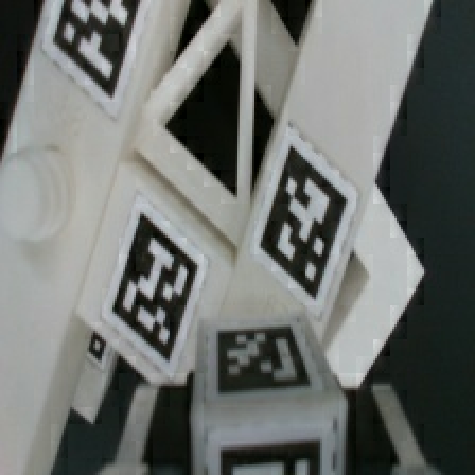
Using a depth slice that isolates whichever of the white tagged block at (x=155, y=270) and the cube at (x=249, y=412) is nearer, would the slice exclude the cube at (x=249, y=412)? no
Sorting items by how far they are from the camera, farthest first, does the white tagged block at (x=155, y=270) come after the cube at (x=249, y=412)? no
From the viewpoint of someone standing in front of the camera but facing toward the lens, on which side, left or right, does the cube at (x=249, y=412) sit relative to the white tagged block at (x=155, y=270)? left
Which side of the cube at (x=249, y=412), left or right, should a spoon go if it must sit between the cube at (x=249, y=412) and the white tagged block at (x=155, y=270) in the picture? left
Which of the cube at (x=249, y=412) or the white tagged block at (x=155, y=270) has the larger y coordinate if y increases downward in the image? the cube
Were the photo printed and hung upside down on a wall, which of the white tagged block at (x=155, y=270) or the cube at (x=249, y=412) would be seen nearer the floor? the white tagged block
